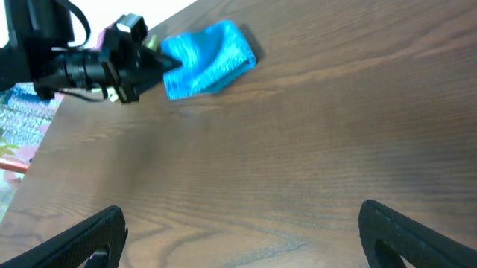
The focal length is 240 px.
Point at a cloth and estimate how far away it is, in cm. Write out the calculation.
Pixel: (212, 50)
Endpoints: (164, 74), (249, 47)
Size in the image = sqrt((249 - 164)^2 + (74 - 47)^2) = 89 px
Physical size: about 13.3 cm
Depth = focal length * physical size / size in the image = 240 * 13.3 / 89 = 35.9 cm
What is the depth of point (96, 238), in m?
0.078
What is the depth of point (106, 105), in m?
0.653
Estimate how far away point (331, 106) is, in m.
0.267
